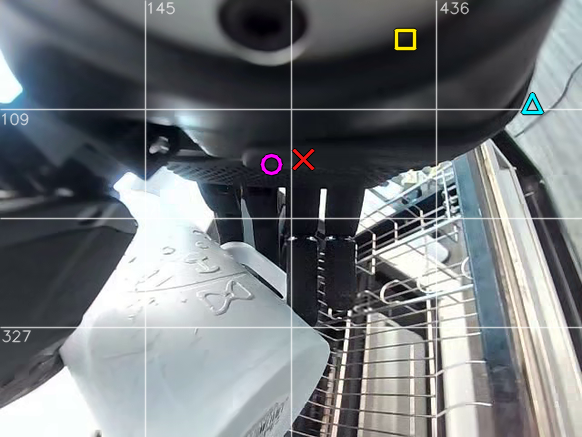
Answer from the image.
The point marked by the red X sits 6.4 cm from the camera.
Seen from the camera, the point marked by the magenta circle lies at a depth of 6.7 cm.
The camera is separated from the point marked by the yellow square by 4.2 cm.
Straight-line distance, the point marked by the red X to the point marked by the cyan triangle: 130.4 cm.
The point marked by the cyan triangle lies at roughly 95.9 cm from the camera.
